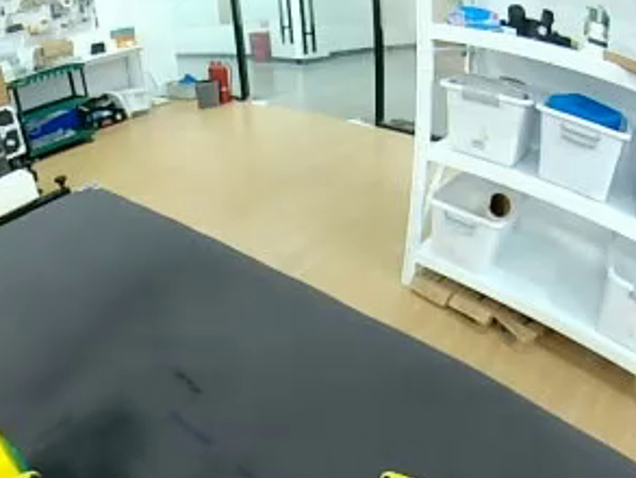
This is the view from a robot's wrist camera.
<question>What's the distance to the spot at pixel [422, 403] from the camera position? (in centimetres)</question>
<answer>~37.3cm</answer>
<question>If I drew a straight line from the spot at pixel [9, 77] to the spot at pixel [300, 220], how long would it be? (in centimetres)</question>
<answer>~289.4cm</answer>
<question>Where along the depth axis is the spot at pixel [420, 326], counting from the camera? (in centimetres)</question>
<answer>~156.0cm</answer>
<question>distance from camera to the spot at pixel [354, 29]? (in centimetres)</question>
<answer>~327.6cm</answer>
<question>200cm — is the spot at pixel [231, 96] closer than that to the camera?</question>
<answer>no</answer>
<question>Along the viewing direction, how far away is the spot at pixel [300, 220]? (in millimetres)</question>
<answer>~2198mm</answer>
